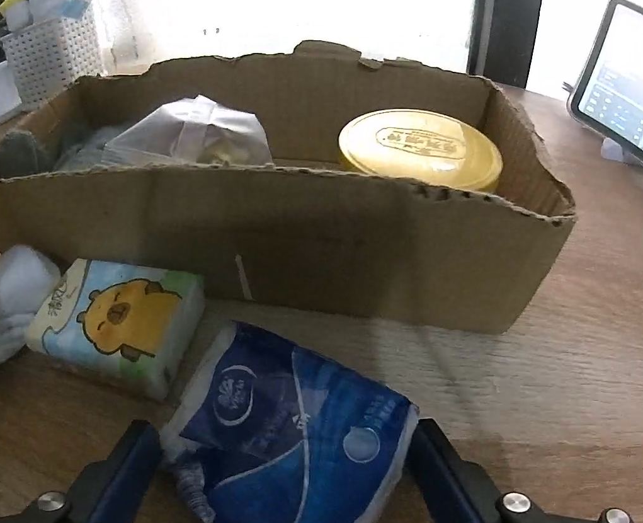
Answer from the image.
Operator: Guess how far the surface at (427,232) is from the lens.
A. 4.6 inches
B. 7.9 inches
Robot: A
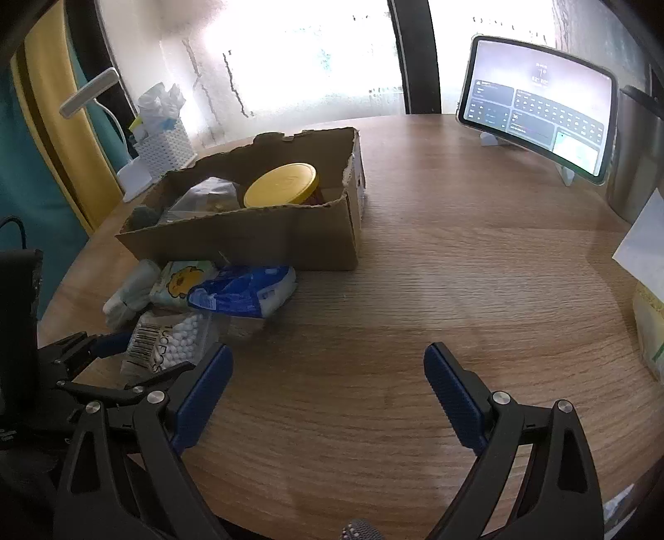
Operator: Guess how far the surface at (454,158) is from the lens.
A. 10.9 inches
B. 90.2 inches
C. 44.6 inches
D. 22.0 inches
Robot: A
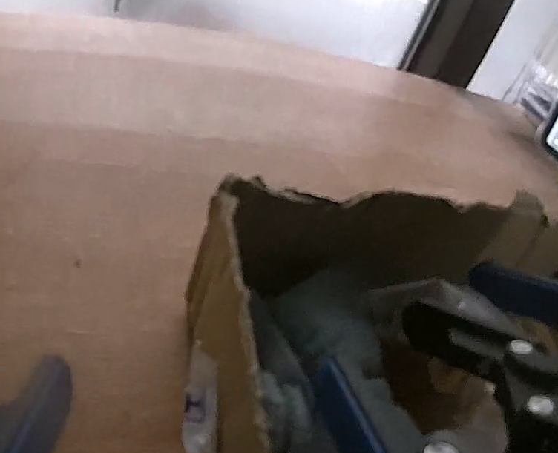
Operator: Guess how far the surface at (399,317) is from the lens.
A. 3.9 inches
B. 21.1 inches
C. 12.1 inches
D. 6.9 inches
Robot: D
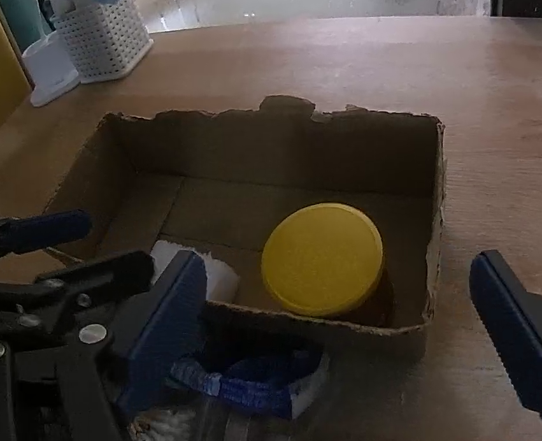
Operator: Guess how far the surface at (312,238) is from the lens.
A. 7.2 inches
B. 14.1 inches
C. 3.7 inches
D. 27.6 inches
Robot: A
